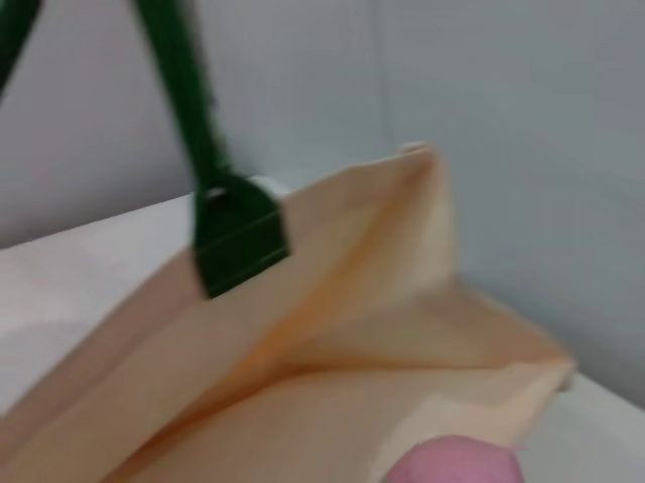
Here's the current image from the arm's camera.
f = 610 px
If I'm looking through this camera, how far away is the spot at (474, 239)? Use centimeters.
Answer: 50.6 cm
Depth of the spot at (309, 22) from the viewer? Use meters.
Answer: 0.580 m
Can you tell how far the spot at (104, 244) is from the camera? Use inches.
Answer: 26.2 in
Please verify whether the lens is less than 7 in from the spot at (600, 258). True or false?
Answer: false
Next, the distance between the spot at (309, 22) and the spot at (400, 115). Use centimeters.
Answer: 14.0 cm
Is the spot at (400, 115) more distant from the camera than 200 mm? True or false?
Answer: true
